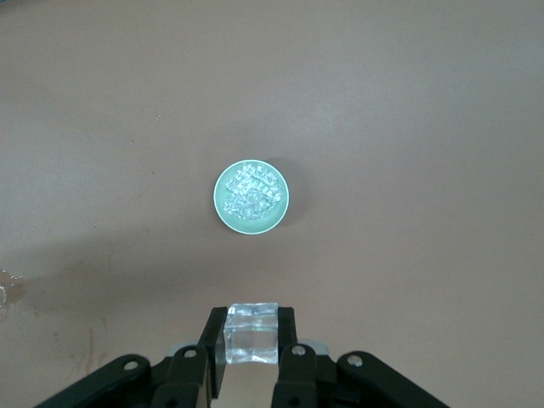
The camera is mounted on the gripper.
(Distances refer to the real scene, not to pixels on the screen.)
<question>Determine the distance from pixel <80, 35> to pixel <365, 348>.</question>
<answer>0.824 metres</answer>
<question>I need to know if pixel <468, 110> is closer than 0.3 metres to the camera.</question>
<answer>No</answer>
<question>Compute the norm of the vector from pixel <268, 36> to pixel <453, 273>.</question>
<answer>0.580 metres</answer>
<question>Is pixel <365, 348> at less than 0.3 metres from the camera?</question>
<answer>No</answer>
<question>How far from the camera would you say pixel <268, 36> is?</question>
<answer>0.594 metres</answer>
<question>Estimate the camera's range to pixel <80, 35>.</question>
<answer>0.597 metres</answer>
